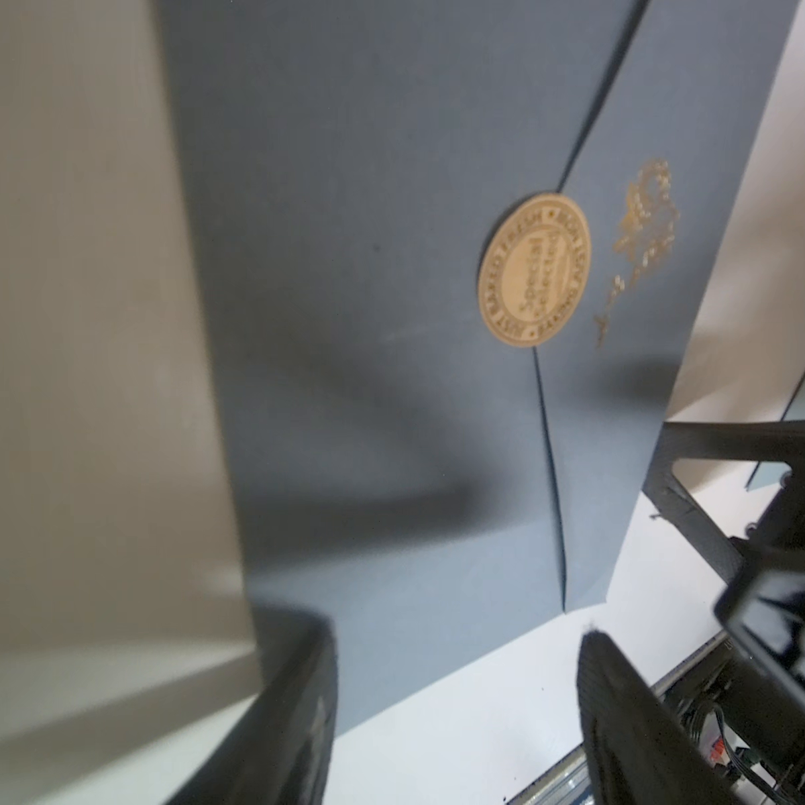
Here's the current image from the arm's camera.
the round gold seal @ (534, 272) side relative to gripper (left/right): Right.
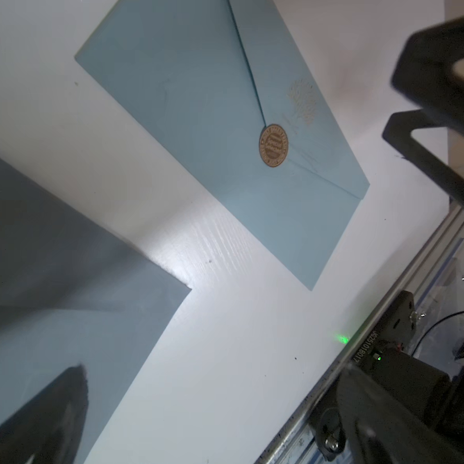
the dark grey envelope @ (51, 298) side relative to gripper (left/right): Left.
